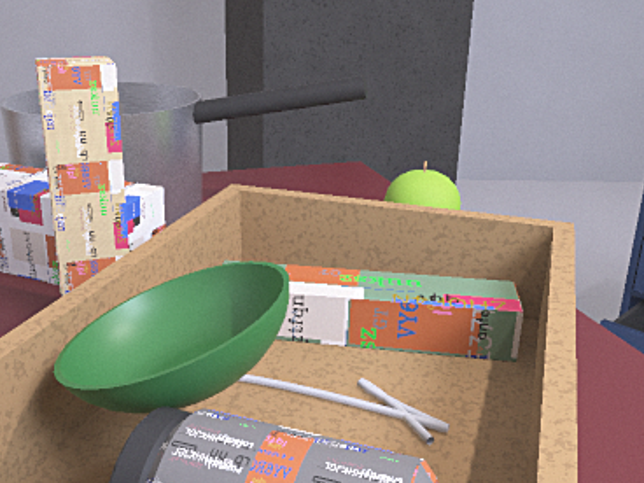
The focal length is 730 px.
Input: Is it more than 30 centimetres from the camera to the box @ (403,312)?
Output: Yes.
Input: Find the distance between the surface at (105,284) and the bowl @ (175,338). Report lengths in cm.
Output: 5.2
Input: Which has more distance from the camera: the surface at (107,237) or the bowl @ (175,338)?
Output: surface at (107,237)
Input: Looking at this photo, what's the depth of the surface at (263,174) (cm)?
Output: 89.3
